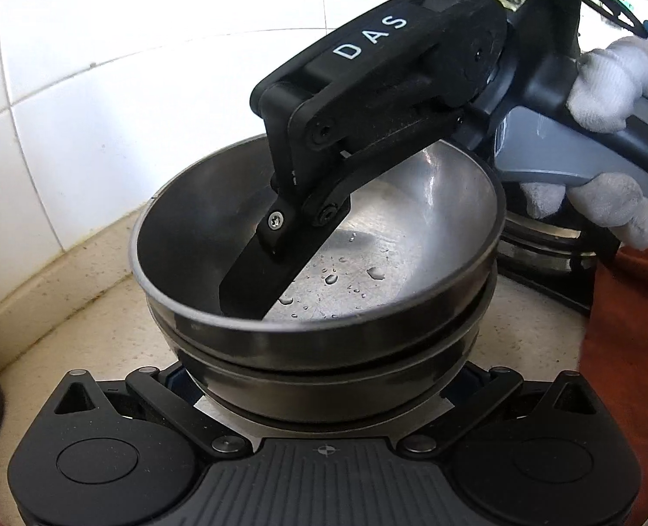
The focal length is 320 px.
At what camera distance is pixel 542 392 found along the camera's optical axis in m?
0.073

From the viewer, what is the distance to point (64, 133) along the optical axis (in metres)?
0.177

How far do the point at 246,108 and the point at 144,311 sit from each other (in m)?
0.222

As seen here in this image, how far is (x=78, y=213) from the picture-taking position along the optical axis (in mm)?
208

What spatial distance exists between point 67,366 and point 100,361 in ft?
0.106

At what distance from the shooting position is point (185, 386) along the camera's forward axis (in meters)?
0.101

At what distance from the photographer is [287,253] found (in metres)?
0.112

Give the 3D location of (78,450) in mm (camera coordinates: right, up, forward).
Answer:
(-51, -38, 44)

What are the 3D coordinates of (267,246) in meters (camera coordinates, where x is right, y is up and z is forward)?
(-0.019, 0.006, 0.111)

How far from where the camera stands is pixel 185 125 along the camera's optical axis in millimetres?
258

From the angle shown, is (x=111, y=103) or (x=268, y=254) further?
(x=111, y=103)

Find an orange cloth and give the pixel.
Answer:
(621, 353)

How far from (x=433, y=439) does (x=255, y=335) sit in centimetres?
4.4

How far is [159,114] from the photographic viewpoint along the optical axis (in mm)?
236

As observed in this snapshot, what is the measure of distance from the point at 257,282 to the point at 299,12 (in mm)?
347

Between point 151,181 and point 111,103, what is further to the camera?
point 151,181

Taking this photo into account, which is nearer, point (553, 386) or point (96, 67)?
point (553, 386)

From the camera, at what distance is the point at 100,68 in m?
0.178
